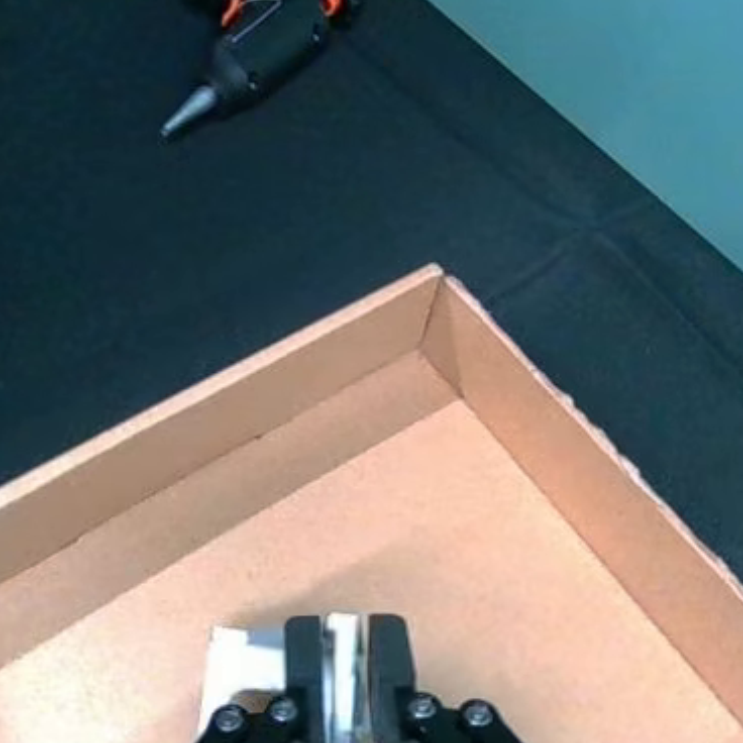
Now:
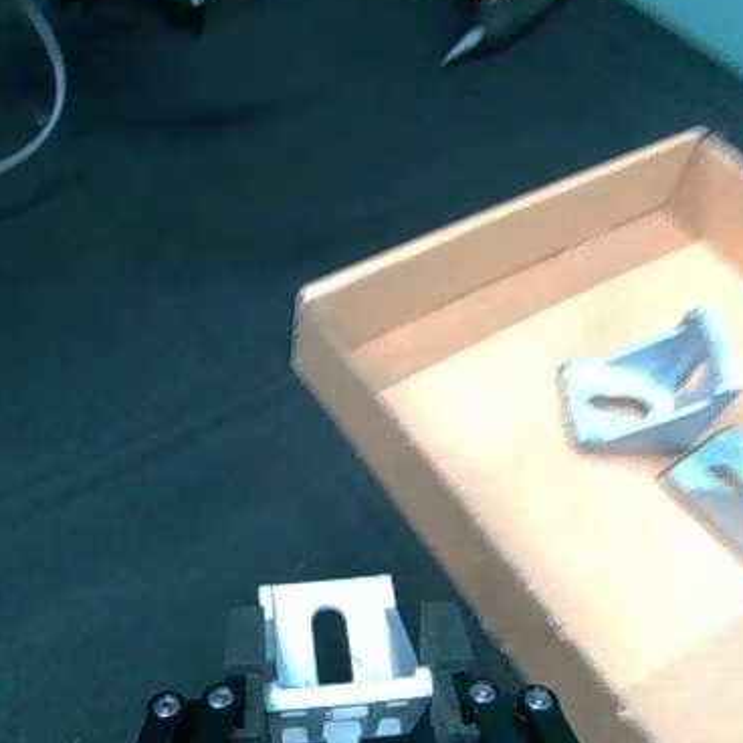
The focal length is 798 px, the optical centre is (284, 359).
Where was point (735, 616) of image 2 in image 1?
out of view
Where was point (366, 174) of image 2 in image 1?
[24, 321]
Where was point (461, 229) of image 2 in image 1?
[46, 475]
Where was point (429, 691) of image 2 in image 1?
out of view
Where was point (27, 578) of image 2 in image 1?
out of view
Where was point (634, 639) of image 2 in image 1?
out of view
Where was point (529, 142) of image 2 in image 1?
[262, 250]
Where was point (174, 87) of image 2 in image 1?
out of view
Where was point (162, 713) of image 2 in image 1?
on the gripper
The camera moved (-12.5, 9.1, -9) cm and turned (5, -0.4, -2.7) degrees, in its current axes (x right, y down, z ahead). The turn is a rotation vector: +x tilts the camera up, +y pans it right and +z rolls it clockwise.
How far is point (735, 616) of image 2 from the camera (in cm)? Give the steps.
Same point in image 1: out of view, so can't triangulate
Depth by eye ≈ 24.6 cm
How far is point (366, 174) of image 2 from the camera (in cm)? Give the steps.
Same point in image 1: (24, 321)
Lens distortion: small
Corrected for the turn = (24, 321) rotated by (-5, 0.4, 2.7) degrees = (31, 379)
Parallax in x = 31 - 366 = -335 px
Pixels from centre = 31 - 284 = -253 px
Depth = (focal length · move right - pixels from centre · move ahead) / parallax = (798 · (-12.5) - (-253) · (-9)) / (-335) = (-9975 - 2277) / (-335) = -12252 / (-335) = 36.6 cm
